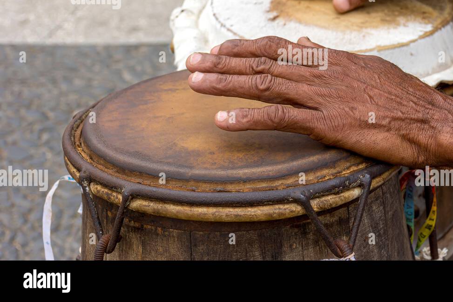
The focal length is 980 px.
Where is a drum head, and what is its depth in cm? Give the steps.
Position in the image: (199, 146)
Opposite edges: (83, 124), (373, 163)
Span in the image = √((373 - 83)² + (163 - 124)²) = 293 px
True span ≈ 21.0 cm
Depth = focal length × true span / span in the image = 980 × 21.0 / 293 = 70.2 cm
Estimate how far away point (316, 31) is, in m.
0.837
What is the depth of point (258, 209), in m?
0.662
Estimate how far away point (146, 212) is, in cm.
67.6
